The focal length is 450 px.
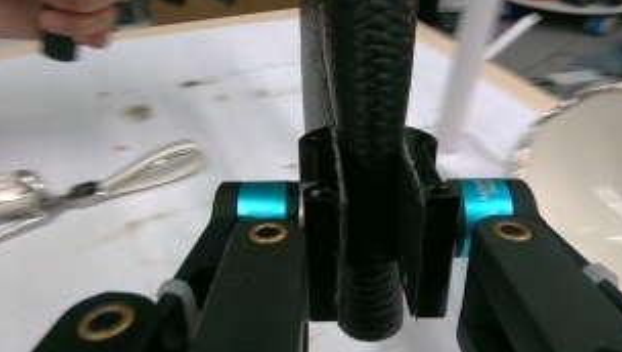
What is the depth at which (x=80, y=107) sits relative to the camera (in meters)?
0.39

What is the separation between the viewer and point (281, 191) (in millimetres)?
92

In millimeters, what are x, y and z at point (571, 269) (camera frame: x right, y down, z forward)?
(38, 14, 63)

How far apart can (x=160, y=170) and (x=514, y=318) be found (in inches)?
11.54

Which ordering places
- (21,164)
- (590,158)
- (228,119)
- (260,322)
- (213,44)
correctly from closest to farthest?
(260,322)
(590,158)
(21,164)
(228,119)
(213,44)

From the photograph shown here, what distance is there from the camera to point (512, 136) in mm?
372

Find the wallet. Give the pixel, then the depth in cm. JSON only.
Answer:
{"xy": [361, 58], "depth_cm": 9.2}

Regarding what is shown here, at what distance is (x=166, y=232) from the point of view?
0.28 metres

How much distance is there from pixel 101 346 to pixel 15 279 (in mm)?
238

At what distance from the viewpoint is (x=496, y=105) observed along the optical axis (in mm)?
415

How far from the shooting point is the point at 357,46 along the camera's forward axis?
92 millimetres

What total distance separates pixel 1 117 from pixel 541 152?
40.5 cm

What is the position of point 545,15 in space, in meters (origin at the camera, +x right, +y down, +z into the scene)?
(1.347, -0.924, 2.520)

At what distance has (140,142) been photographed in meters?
0.35

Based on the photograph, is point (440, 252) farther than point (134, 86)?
No

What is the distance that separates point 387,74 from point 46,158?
12.63 inches

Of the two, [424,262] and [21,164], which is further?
[21,164]

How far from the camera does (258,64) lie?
0.47 metres
